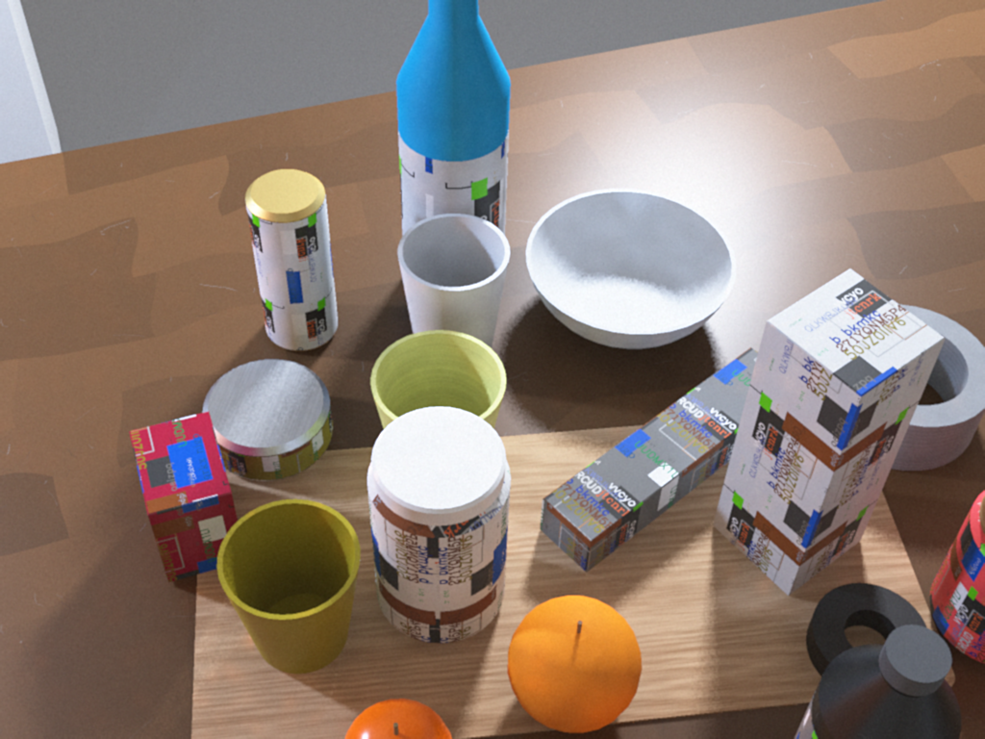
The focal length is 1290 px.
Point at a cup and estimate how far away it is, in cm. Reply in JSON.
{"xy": [292, 578], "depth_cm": 79.3}
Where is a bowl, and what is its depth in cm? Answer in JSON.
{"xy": [630, 267], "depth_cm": 100.4}
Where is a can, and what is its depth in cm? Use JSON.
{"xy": [269, 419], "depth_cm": 85.5}
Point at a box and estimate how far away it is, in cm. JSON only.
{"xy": [649, 469], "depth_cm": 83.4}
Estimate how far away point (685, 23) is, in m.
2.552
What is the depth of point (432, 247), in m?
0.902
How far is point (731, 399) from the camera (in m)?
0.874
